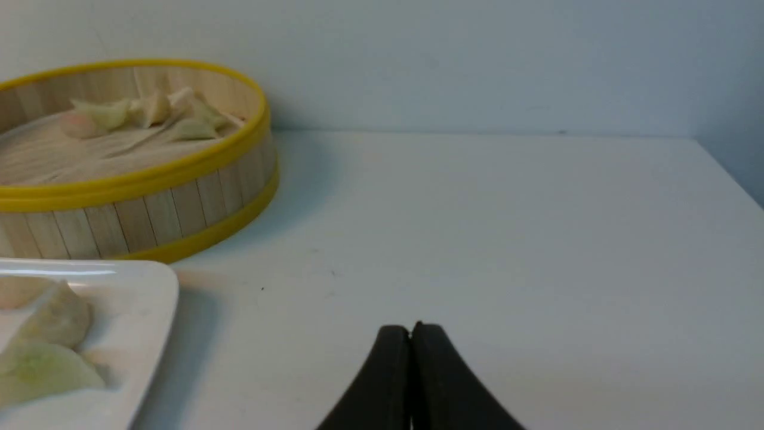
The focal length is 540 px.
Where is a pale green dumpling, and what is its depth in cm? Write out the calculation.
Location: (43, 369)
Edges: (42, 343), (52, 394)
Size in pixels = sqrt((52 - 42)^2 + (394 - 343)^2) = 52 px
True size ≈ 2.7 cm
Distance = focal length * true size / size in pixels = 540 * 2.7 / 52 = 28.0 cm
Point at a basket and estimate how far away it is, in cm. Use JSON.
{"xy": [157, 212], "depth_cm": 36.1}
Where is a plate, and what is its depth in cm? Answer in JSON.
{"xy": [128, 288], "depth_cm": 34.0}
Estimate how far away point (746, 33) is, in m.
0.49
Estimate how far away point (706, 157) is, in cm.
50.0
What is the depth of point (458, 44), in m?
0.51
